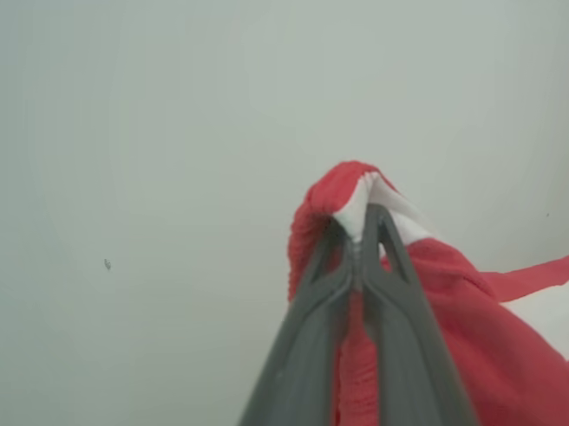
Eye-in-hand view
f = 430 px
Estimate the camera's range to the spot at pixel (132, 331). (Unit: millimeters) -> 373mm
Is the spot at pixel (49, 239) nearer to the camera than the spot at pixel (419, 97), or the other way round? -> the spot at pixel (49, 239)
how far is the spot at pixel (49, 239) from the spot at pixel (419, 97) in real life
(Unit: millimeters) -> 369mm
